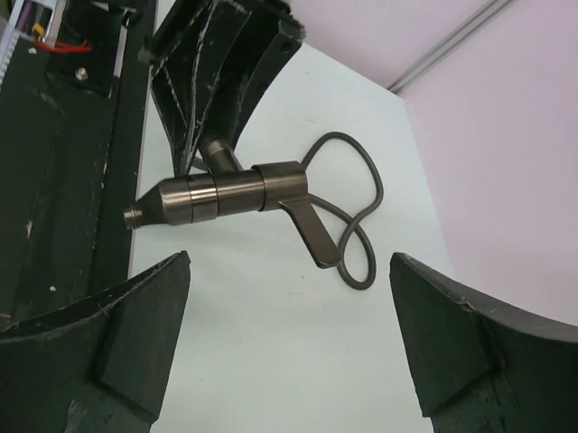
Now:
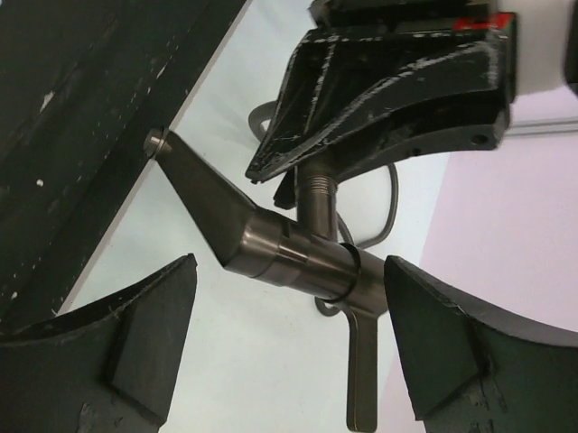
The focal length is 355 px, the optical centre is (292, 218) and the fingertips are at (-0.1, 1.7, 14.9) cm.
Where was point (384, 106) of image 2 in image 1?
[211, 75]
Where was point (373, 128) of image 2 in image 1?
[225, 93]
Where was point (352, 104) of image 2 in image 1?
[192, 88]
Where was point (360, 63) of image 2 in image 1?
[187, 64]
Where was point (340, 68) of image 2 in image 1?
[181, 77]
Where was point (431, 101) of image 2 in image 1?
[234, 50]
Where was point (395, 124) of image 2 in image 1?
[238, 81]
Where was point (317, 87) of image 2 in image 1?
[174, 97]
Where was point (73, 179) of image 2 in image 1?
[76, 274]
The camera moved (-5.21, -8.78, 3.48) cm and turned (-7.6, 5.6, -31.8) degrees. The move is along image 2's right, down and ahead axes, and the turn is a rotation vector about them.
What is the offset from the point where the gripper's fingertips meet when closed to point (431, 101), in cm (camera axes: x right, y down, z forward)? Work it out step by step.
In image 1: (234, 50)
Lens distortion: small
Without the rotation = (234, 50) rotated by (7.6, -5.6, 31.8) degrees = (314, -27)
Parallax in y = -27 - 101 = -128 px
Pixels from centre = -27 - 218 = -245 px
Depth = (focal length · move down - pixels from centre · move ahead) / parallax = (355 · (-8.78) - (-245) · 3.48) / (-128) = (-3116.9 - (-852.6)) / (-128) = -2264.3 / (-128) = 17.7 cm
Right of the camera = (x - centre x) · depth / focal length = (431 - 292) · 17.7 / 355 = 6.9 cm
Down from the camera = (y - centre y) · depth / focal length = (101 - 218) · 17.7 / 355 = -5.8 cm
From the fingertips = (right, down, depth) - fingertips = (6.9, -5.8, 17.7) - (-0.1, 1.7, 14.9) = (7.0, -7.5, 2.8) cm
Between the fingers? no
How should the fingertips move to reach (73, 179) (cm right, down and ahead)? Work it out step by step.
In image 1: (76, 274)
Lens distortion: small
Without the rotation = (76, 274) rotated by (7.6, -5.6, 31.8) degrees = (41, 90)
Parallax in y = 90 - 179 = -89 px
Pixels from centre = 90 - 218 = -128 px
Depth = (focal length · move down - pixels from centre · move ahead) / parallax = (355 · (-8.78) - (-128) · 3.48) / (-89) = (-3116.9 - (-445.44)) / (-89) = -2671.46 / (-89) = 30.0 cm
Right of the camera ≈ -18.8 cm
Down from the camera ≈ -3.4 cm
From the fingertips = (right, down, depth) - fingertips = (-18.8, -3.4, 30.0) - (-0.1, 1.7, 14.9) = (-18.7, -5.1, 15.1) cm
Between the fingers? no
